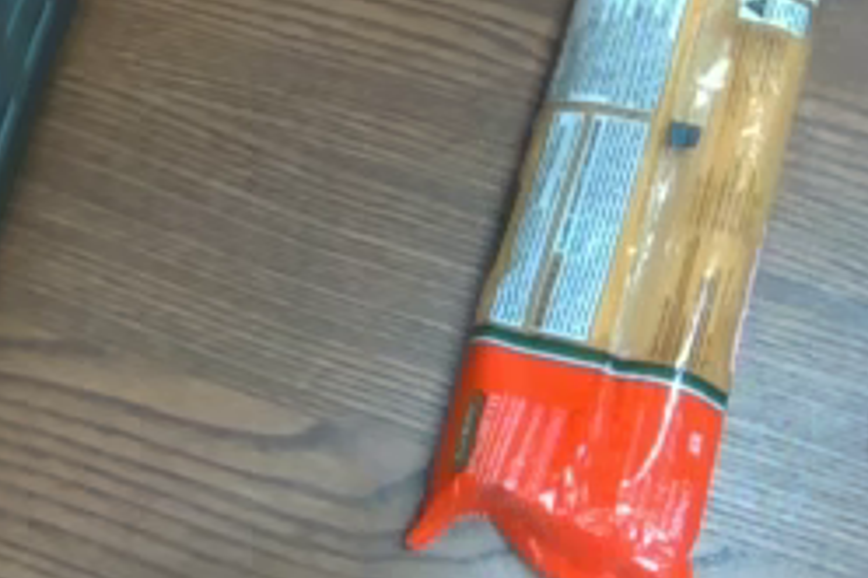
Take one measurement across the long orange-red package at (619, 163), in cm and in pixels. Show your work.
True size ≈ 7.6 cm
Endpoints: (531, 145), (770, 196)
Size in the image = sqrt((770 - 531)^2 + (196 - 145)^2) = 244 px
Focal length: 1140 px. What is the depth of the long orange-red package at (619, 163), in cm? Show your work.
Depth = focal length * true size / size in the image = 1140 * 7.6 / 244 = 35.5 cm
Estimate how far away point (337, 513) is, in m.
0.361
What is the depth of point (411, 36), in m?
0.406
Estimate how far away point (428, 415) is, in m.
0.368
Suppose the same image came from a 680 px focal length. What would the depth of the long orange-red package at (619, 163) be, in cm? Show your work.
Depth = focal length * true size / size in the image = 680 * 7.6 / 244 = 21.2 cm
